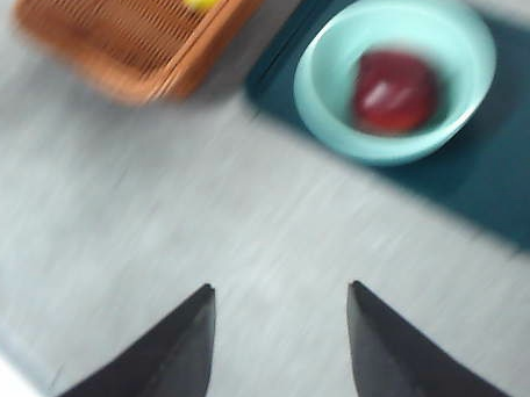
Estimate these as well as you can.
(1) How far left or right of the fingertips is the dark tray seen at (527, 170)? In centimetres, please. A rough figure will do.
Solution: Right by 17 centimetres.
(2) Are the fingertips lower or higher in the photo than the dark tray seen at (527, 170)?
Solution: Lower.
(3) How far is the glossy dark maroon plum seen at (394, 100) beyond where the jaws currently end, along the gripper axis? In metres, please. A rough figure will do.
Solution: 0.23 metres.
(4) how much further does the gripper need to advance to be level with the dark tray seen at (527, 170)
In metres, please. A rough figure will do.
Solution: 0.22 metres.
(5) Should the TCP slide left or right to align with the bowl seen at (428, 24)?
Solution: Right.
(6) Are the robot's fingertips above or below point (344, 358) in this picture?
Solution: Above.
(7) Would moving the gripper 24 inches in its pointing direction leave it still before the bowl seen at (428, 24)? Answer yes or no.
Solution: No.
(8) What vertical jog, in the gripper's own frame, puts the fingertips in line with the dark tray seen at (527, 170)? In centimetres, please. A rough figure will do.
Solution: Down by 5 centimetres.
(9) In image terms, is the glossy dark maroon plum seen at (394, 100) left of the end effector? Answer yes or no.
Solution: No.
